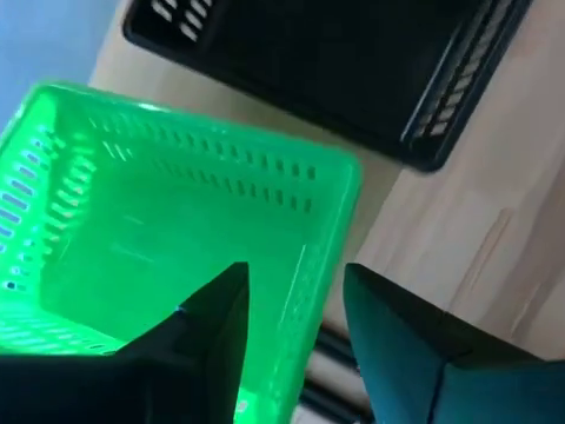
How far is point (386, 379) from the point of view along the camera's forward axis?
0.079m

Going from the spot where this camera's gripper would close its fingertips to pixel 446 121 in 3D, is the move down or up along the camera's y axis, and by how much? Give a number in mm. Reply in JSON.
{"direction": "up", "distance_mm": 58}

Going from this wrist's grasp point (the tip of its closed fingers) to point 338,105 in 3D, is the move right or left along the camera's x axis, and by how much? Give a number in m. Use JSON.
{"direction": "right", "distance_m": 0.025}

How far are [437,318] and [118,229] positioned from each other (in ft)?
0.632

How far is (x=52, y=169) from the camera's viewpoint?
0.634 feet

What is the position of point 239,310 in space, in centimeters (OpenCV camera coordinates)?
(-1.0, 2.2, 8.3)

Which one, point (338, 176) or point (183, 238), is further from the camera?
point (183, 238)

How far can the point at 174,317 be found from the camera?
0.071 metres

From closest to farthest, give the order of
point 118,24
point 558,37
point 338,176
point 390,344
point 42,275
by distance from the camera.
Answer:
1. point 390,344
2. point 338,176
3. point 42,275
4. point 118,24
5. point 558,37

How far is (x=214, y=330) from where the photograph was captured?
66 millimetres

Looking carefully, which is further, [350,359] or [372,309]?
[350,359]

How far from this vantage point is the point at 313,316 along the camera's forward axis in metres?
0.156

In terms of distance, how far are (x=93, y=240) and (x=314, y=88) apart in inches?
6.05

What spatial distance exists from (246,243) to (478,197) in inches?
9.10

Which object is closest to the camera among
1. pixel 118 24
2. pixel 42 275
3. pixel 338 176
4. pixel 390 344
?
pixel 390 344

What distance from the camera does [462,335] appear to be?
0.217 feet

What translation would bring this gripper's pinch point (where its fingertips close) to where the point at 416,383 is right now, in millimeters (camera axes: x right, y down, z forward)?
(17, 10, -42)

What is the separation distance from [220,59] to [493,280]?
0.962 feet

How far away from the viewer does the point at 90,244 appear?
0.215 metres

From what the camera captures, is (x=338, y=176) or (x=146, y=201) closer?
(x=338, y=176)

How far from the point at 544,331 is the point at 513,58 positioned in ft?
0.776

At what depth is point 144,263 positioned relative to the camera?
8.52 inches

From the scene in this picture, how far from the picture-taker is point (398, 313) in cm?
7.4

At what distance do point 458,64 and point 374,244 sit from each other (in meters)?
0.198

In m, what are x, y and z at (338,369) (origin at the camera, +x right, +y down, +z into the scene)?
(0.052, 0.146, 0.354)

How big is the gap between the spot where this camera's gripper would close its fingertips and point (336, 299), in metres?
0.266

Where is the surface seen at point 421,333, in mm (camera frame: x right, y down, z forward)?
(24, 21, 67)
